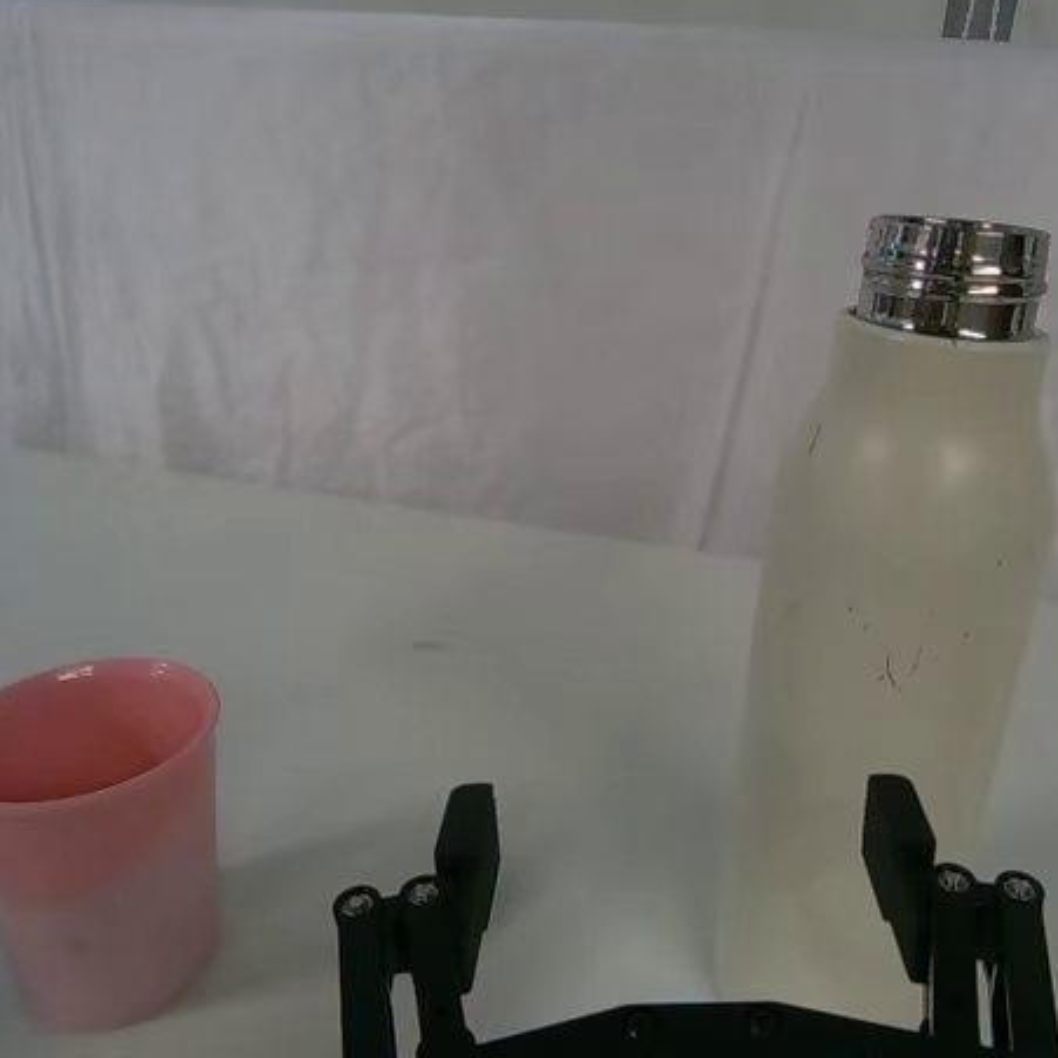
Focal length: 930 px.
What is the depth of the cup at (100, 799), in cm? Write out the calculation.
Real span ≈ 10.0 cm
Edges: (45, 671), (183, 990)
Span in the image = √((183 - 45)² + (990 - 671)²) = 348 px
Distance = focal length · real span / span in the image = 930 · 10.0 / 348 = 26.7 cm
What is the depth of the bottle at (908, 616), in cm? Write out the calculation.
Real span ≈ 6.2 cm
Edges: (760, 595), (1025, 634)
Span in the image = √((1025 - 760)² + (634 - 595)²) = 268 px
Distance = focal length · real span / span in the image = 930 · 6.2 / 268 = 21.5 cm
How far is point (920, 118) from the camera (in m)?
0.53
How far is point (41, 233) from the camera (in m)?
0.68
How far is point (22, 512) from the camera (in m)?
0.57
